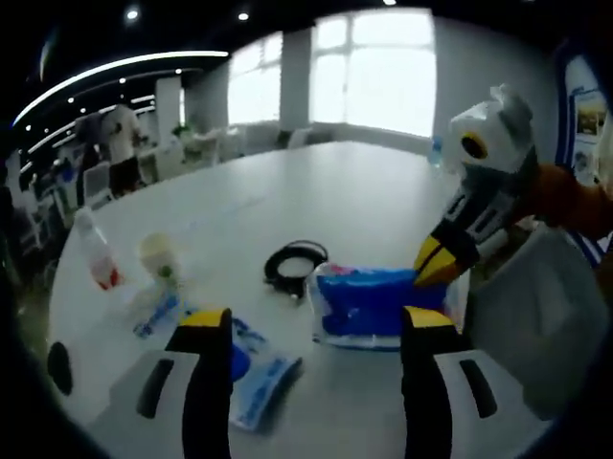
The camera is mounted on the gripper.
(1) What distance is the point at (420,254) from the camera at, in inches?
Solution: 6.8 inches.
(2) How much extra depth does the point at (342,131) have over the point at (267,395), in inches?
Solution: 93.0 inches.
(3) Checking: how far is the point at (385,256) from my camera right now, in inches?
Solution: 14.3 inches.
(4) Along the viewing direction, how far away is the point at (338,94), in inches?
Solution: 90.8 inches.
(5) For the point at (246,227) and the point at (318,290), whose distance to the camera is larger?
Solution: The point at (246,227).
(6) Estimate how far the point at (420,254) lies from the point at (385,256) in the physical scene. [inches]
Solution: 7.7 inches.
(7) Based on this photo, what's the distance between the point at (246,227) and the point at (342,131), in inches?
Solution: 96.8 inches.
